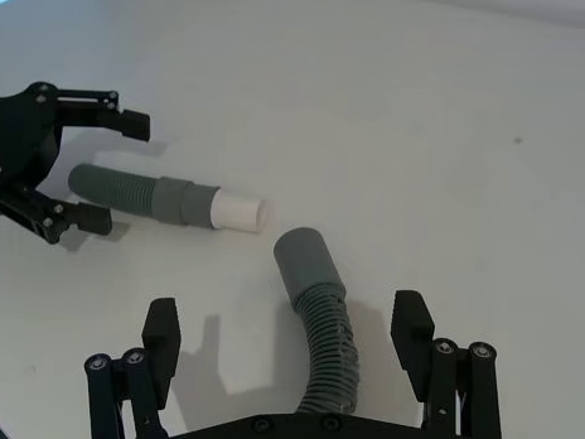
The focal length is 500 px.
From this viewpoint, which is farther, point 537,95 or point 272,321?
point 537,95

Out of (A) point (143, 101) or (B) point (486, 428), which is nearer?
(B) point (486, 428)

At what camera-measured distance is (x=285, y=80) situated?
37.0cm

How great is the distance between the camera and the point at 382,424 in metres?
0.114

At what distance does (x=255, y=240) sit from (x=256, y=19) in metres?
0.260

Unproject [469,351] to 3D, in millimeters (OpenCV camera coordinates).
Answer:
(53, 40, 149)

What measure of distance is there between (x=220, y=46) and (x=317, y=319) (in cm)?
29.2

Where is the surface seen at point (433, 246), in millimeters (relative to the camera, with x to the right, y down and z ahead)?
(72, 14, 259)

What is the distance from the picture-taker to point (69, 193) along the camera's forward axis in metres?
0.324

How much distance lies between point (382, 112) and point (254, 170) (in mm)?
93

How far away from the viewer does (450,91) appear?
33.6 centimetres

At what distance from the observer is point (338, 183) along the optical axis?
29.5 cm

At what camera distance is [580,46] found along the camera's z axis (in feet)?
1.215

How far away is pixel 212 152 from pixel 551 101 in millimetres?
218

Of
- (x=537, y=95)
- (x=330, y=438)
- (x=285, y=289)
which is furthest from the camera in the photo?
(x=537, y=95)

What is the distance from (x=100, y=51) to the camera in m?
0.449

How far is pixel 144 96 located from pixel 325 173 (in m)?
0.171

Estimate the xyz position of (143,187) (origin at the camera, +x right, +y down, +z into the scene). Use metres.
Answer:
(-0.086, -0.018, 0.283)

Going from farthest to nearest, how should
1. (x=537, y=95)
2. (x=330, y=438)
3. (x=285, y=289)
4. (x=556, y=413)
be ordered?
(x=537, y=95) > (x=285, y=289) > (x=556, y=413) > (x=330, y=438)

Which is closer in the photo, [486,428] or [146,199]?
[486,428]

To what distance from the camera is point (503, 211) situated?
0.268 m

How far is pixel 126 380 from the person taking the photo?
14.2 cm

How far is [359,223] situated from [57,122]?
0.612 ft
